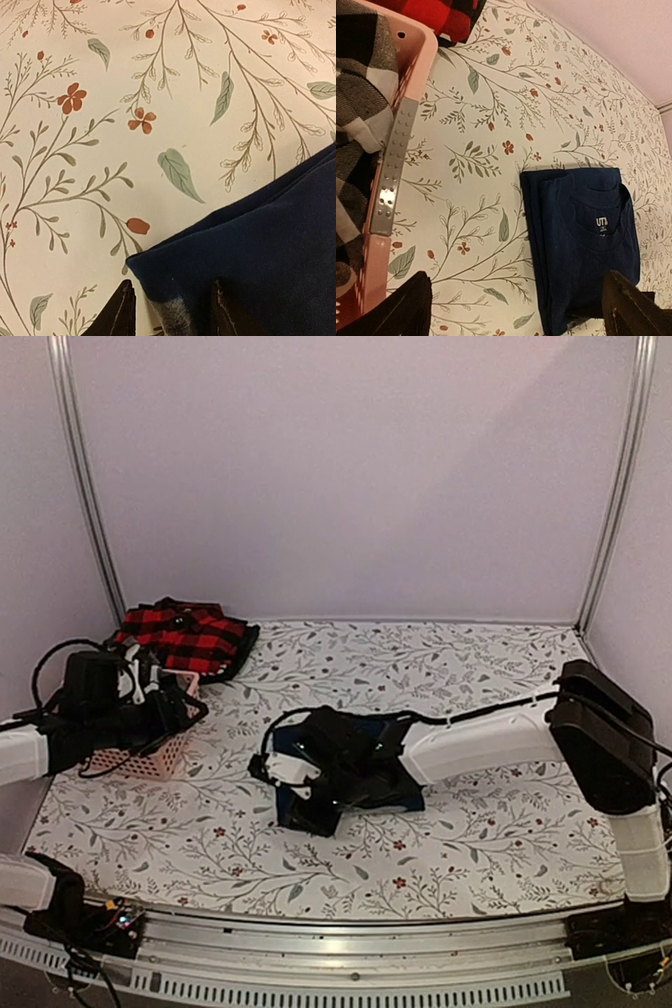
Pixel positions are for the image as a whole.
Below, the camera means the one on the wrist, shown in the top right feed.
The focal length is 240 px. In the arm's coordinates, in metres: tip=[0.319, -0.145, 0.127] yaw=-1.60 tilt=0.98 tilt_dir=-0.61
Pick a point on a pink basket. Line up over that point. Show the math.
Pink basket: at (411, 76)
Spot straight below the gripper: (426, 260)
Error right in the image ≈ -0.050 m
Error up in the image ≈ 0.114 m
Image right, in the arm's axes = (cos(yaw), sin(yaw)) = (cos(-1.60), sin(-1.60)) = (-0.029, -1.000)
Image up, in the arm's axes = (-sin(yaw), cos(yaw)) = (1.000, -0.029)
Move = error right · image right + error up · image up = -0.050 · (-0.029, -1.000) + 0.114 · (1.000, -0.029) = (0.115, 0.047) m
Target = tip + move = (0.319, -0.145) + (0.115, 0.047) = (0.434, -0.098) m
Distance to move = √(0.115² + 0.047²) = 0.124 m
Already lined up (within 0.02 m)? 0.124 ≥ 0.02, so no
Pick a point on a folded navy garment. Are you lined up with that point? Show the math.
Folded navy garment: at (581, 245)
Spot straight below the gripper: (426, 260)
Error right in the image ≈ 0.186 m
Error up in the image ≈ 0.013 m
Image right, in the arm's axes = (cos(yaw), sin(yaw)) = (cos(-1.60), sin(-1.60)) = (-0.029, -1.000)
Image up, in the arm's axes = (-sin(yaw), cos(yaw)) = (1.000, -0.029)
Move = error right · image right + error up · image up = 0.186 · (-0.029, -1.000) + 0.013 · (1.000, -0.029) = (0.008, -0.186) m
Target = tip + move = (0.319, -0.145) + (0.008, -0.186) = (0.327, -0.331) m
Distance to move = √(0.008² + (-0.186)²) = 0.186 m
Lined up (within 0.02 m)? 0.186 ≥ 0.02, so no
